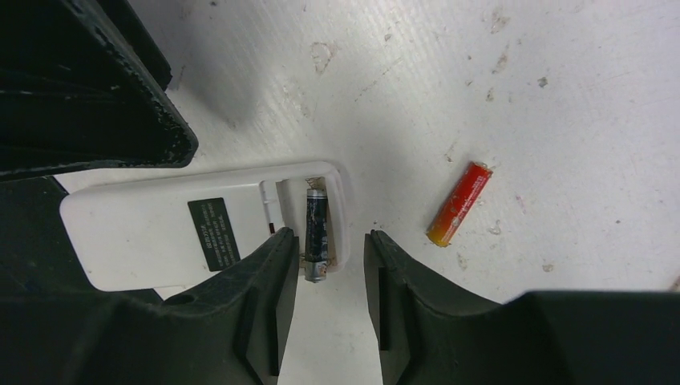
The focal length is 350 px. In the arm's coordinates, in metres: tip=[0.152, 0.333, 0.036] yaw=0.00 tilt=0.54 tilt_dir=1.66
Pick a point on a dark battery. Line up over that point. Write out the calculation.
Dark battery: at (317, 196)
Where the gripper would land: (331, 224)
Offset right in the picture ≈ -0.006 m
Offset up in the picture ≈ 0.014 m
Picture right, in the arm's axes = (cos(yaw), sin(yaw)) = (cos(0.00), sin(0.00)) = (1.000, 0.000)
Picture up, in the arm's axes = (-sin(yaw), cos(yaw)) = (0.000, 1.000)
Move = offset right · picture right + offset up · picture up = -0.006 · (1.000, 0.000) + 0.014 · (0.000, 1.000) = (-0.006, 0.014) m
New position = tip + move = (0.152, 0.333) + (-0.006, 0.014) = (0.146, 0.347) m
Length of the move = √((-0.006)² + 0.014²) = 0.015 m
Lined up before moving (within 0.02 m)? 0.015 < 0.02, so yes
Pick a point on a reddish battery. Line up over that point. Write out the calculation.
Reddish battery: at (463, 196)
Where the gripper would land: (331, 224)
Offset right in the picture ≈ 0.060 m
Offset up in the picture ≈ 0.013 m
Picture right, in the arm's axes = (cos(yaw), sin(yaw)) = (cos(0.00), sin(0.00)) = (1.000, 0.000)
Picture up, in the arm's axes = (-sin(yaw), cos(yaw)) = (0.000, 1.000)
Move = offset right · picture right + offset up · picture up = 0.060 · (1.000, 0.000) + 0.013 · (0.000, 1.000) = (0.060, 0.013) m
New position = tip + move = (0.152, 0.333) + (0.060, 0.013) = (0.212, 0.346) m
Length of the move = √(0.060² + 0.013²) = 0.061 m
Lined up before moving (within 0.02 m)? 0.061 ≥ 0.02, so no
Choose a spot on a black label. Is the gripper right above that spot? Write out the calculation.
Black label: at (208, 208)
Where the gripper would land: (331, 224)
Offset right in the picture ≈ -0.055 m
Offset up in the picture ≈ 0.008 m
Picture right, in the arm's axes = (cos(yaw), sin(yaw)) = (cos(0.00), sin(0.00)) = (1.000, 0.000)
Picture up, in the arm's axes = (-sin(yaw), cos(yaw)) = (0.000, 1.000)
Move = offset right · picture right + offset up · picture up = -0.055 · (1.000, 0.000) + 0.008 · (0.000, 1.000) = (-0.055, 0.008) m
New position = tip + move = (0.152, 0.333) + (-0.055, 0.008) = (0.097, 0.341) m
Length of the move = √((-0.055)² + 0.008²) = 0.056 m
Lined up (within 0.02 m)? 0.056 ≥ 0.02, so no
